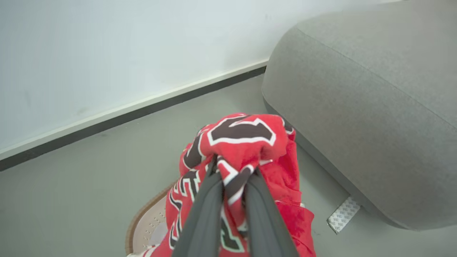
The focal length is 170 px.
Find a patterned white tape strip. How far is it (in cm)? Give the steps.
Location: (343, 214)
Opposite edges: (337, 208), (349, 220)
Size in pixels = √((349 − 337)² + (220 − 208)²) = 17 px
True size ≈ 4.5 cm
Depth = focal length × true size / size in pixels = 170 × 4.5 / 17 = 45.0 cm
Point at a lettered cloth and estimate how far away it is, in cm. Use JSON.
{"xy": [246, 135], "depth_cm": 8.6}
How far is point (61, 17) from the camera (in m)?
0.35
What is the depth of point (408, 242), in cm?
45.0
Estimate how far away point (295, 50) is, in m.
0.43
